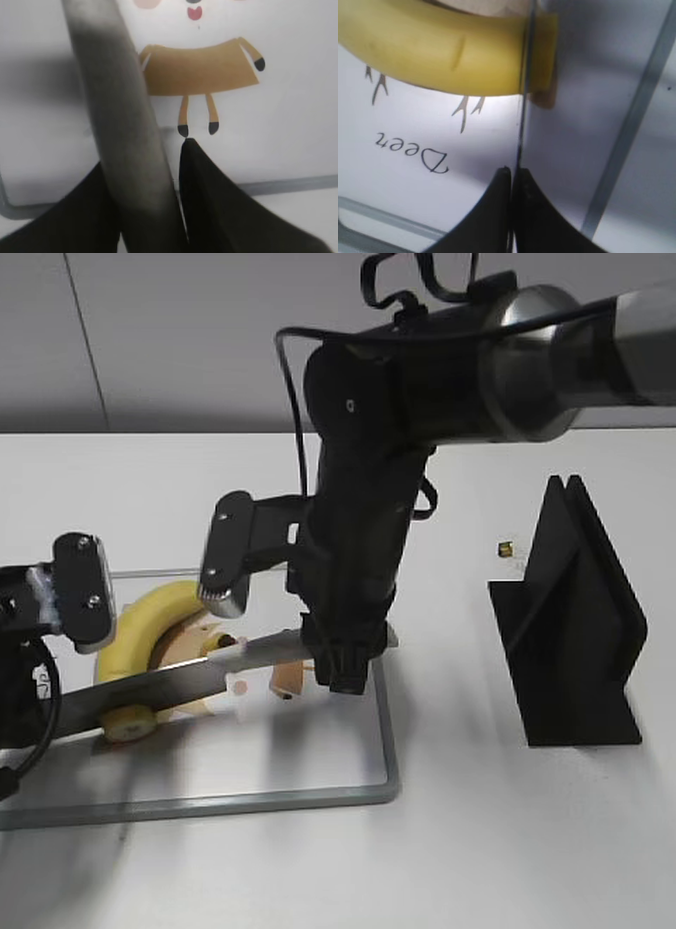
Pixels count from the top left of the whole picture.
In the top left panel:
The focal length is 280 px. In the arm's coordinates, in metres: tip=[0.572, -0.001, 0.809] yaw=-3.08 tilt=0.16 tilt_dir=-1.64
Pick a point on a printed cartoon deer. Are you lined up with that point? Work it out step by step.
Printed cartoon deer: pixel (198, 74)
Where the gripper would land: (154, 164)
Error right in the picture ≈ 0.023 m
Error up in the picture ≈ 0.036 m
Picture right, in the arm's axes = (cos(yaw), sin(yaw)) = (cos(-3.08), sin(-3.08)) = (-0.998, -0.062)
Picture up, in the arm's axes = (-sin(yaw), cos(yaw)) = (0.062, -0.998)
Move = error right · picture right + error up · picture up = 0.023 · (-0.998, -0.062) + 0.036 · (0.062, -0.998) = (-0.021, -0.037) m
New position = tip + move = (0.572, -0.001) + (-0.021, -0.037) = (0.551, -0.038) m
Distance to move = √((-0.021)² + (-0.037)²) = 0.043 m
Lined up (within 0.02 m)? 0.043 ≥ 0.02, so no
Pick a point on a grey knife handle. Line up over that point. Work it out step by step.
Grey knife handle: pixel (116, 93)
Where the gripper would land: (154, 164)
Error right in the picture ≈ -0.012 m
Error up in the picture ≈ 0.039 m
Picture right, in the arm's axes = (cos(yaw), sin(yaw)) = (cos(-3.08), sin(-3.08)) = (-0.998, -0.062)
Picture up, in the arm's axes = (-sin(yaw), cos(yaw)) = (0.062, -0.998)
Move = error right · picture right + error up · picture up = -0.012 · (-0.998, -0.062) + 0.039 · (0.062, -0.998) = (0.014, -0.038) m
New position = tip + move = (0.572, -0.001) + (0.014, -0.038) = (0.586, -0.039) m
Distance to move = √(0.014² + (-0.038)²) = 0.040 m
Lined up to begin with (within 0.02 m)? 0.040 ≥ 0.02, so no
